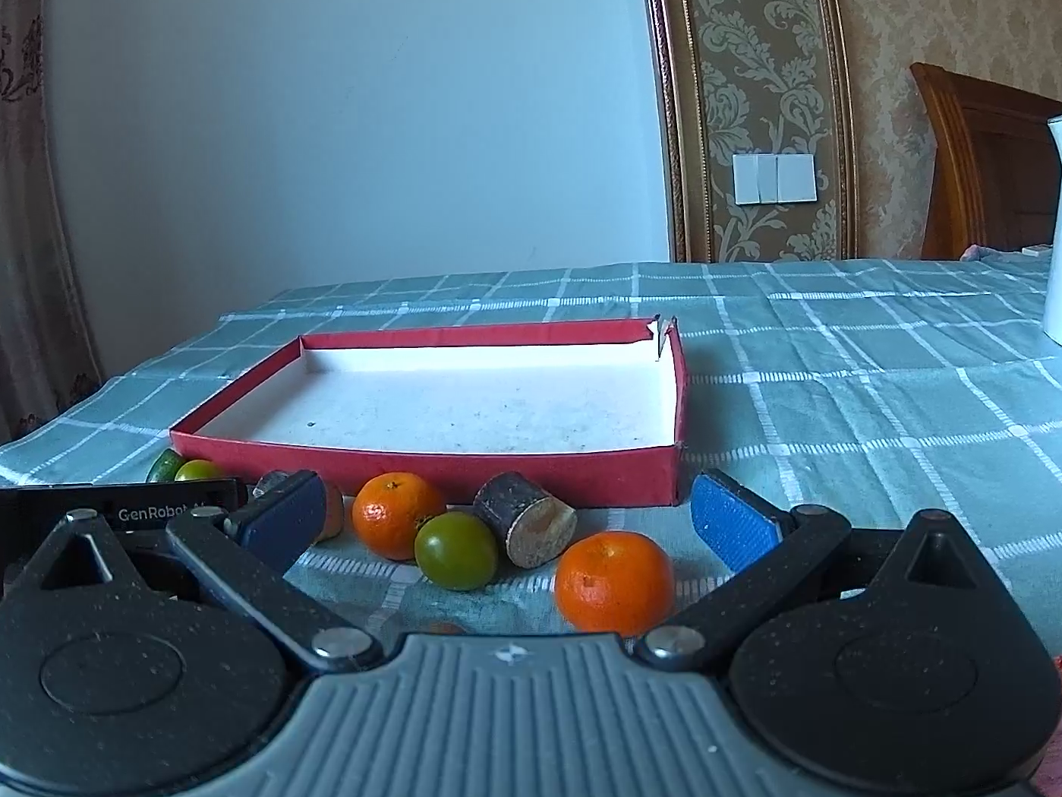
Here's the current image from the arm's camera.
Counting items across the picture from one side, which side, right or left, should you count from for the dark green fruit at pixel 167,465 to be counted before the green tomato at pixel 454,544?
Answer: left
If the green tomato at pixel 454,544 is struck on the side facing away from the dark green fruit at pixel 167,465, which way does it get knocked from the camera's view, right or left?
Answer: left
